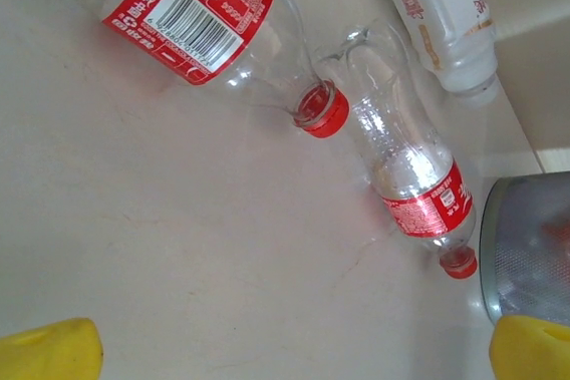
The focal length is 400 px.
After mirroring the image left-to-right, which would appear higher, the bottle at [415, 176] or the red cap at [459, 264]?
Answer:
the bottle
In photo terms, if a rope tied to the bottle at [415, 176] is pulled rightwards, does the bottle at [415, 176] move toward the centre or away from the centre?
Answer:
away from the centre
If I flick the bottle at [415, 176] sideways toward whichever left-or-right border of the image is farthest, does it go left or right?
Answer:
left
